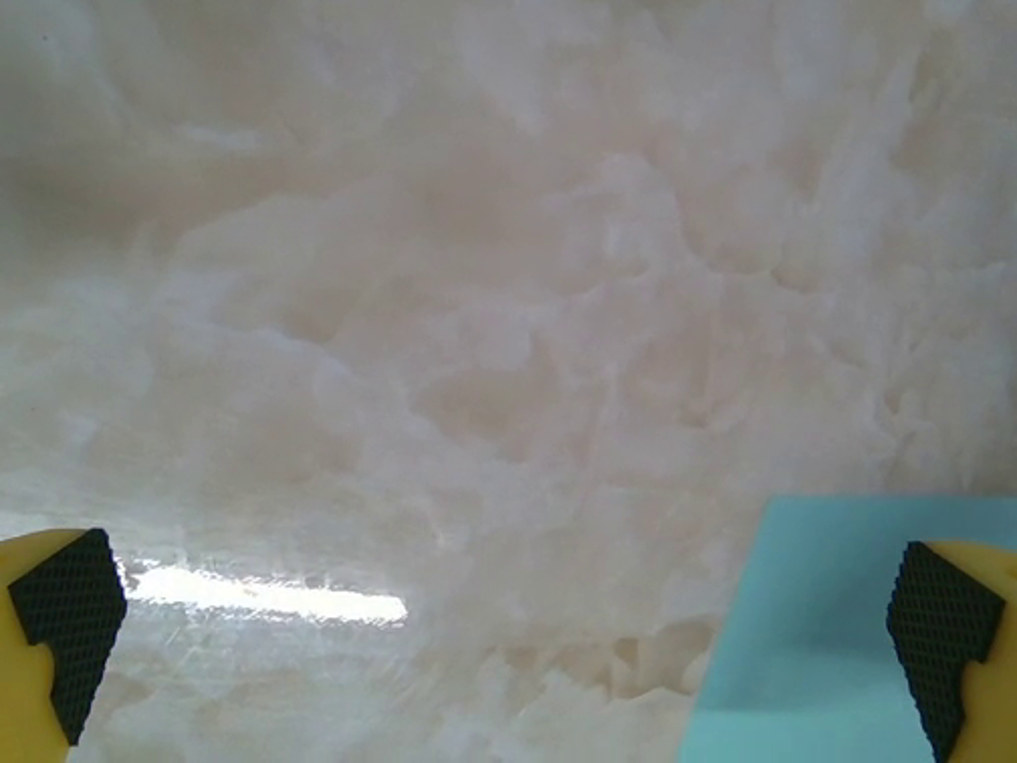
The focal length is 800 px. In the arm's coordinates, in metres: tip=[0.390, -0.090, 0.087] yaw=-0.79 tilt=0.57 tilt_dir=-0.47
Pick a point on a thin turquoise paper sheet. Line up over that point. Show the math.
Thin turquoise paper sheet: pixel (806, 683)
Where the gripper would land: (310, 370)
Gap right in the image ≈ 0.168 m
Gap up in the image ≈ -0.152 m
Image right, in the arm's axes = (cos(yaw), sin(yaw)) = (cos(-0.79), sin(-0.79)) = (0.704, -0.710)
Image up, in the arm's axes = (-sin(yaw), cos(yaw)) = (0.710, 0.704)
Move = gap right × image right + gap up × image up = 0.168 × (0.704, -0.710) + (-0.152) × (0.710, 0.704) = (0.010, -0.226) m
New position = tip + move = (0.390, -0.090) + (0.010, -0.226) = (0.400, -0.316) m
Distance to move = √(0.010² + (-0.226)²) = 0.226 m
Lined up before the move (within 0.02 m)? 0.226 ≥ 0.02, so no
